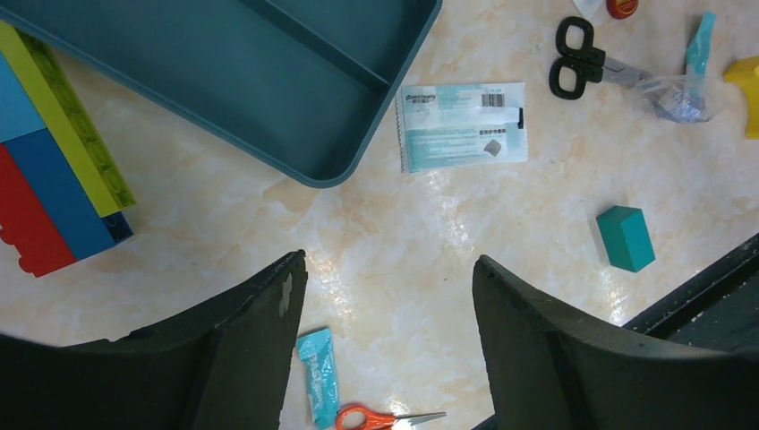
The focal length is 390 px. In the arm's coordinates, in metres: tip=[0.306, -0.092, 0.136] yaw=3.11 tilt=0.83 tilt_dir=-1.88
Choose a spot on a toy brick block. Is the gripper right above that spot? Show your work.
Toy brick block: at (29, 57)
Spot straight below the gripper: (335, 230)
Error right in the picture ~ -0.148 m
Error up in the picture ~ 0.088 m
Picture right, in the arm's axes = (cos(yaw), sin(yaw)) = (cos(3.11), sin(3.11)) = (-1.000, 0.032)
Picture up, in the arm's axes = (-sin(yaw), cos(yaw)) = (-0.032, -1.000)
Move = error right * picture right + error up * picture up = -0.148 * (-1.000, 0.032) + 0.088 * (-0.032, -1.000) = (0.145, -0.093) m
Goal = tip + move = (0.306, -0.092) + (0.145, -0.093) = (0.451, -0.185) m
Distance to move = sqrt(0.145**2 + (-0.093)**2) = 0.172 m
Lined up (within 0.02 m)? 0.172 >= 0.02, so no
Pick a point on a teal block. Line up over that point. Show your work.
Teal block: at (620, 221)
Spot straight below the gripper: (335, 230)
Error right in the picture ~ 0.231 m
Error up in the picture ~ 0.001 m
Picture right, in the arm's axes = (cos(yaw), sin(yaw)) = (cos(3.11), sin(3.11)) = (-1.000, 0.032)
Picture up, in the arm's axes = (-sin(yaw), cos(yaw)) = (-0.032, -1.000)
Move = error right * picture right + error up * picture up = 0.231 * (-1.000, 0.032) + 0.001 * (-0.032, -1.000) = (-0.231, 0.006) m
Goal = tip + move = (0.306, -0.092) + (-0.231, 0.006) = (0.075, -0.086) m
Distance to move = sqrt((-0.231)**2 + 0.006**2) = 0.231 m
Lined up to begin with (within 0.02 m)? 0.231 >= 0.02, so no
